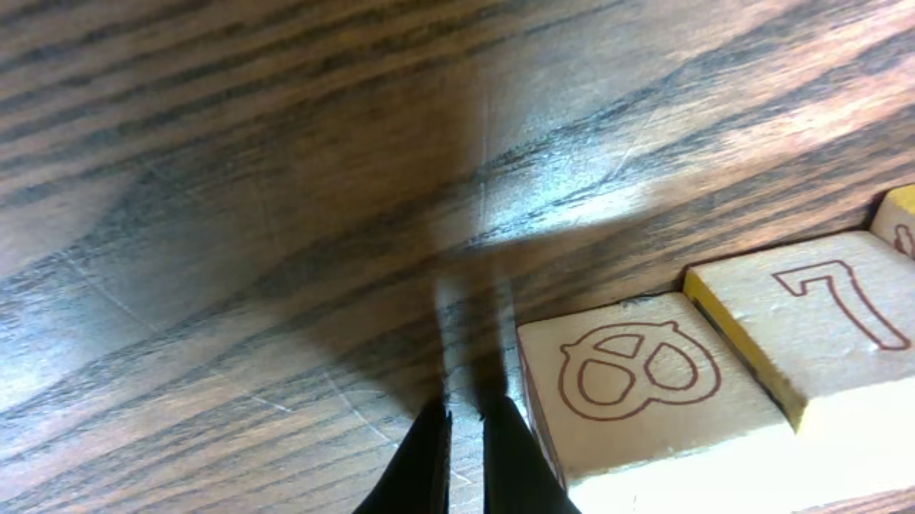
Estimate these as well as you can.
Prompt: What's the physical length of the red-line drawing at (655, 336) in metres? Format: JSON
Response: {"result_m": 0.024}

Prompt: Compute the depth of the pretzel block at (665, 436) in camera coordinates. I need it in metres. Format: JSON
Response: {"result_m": 0.063}

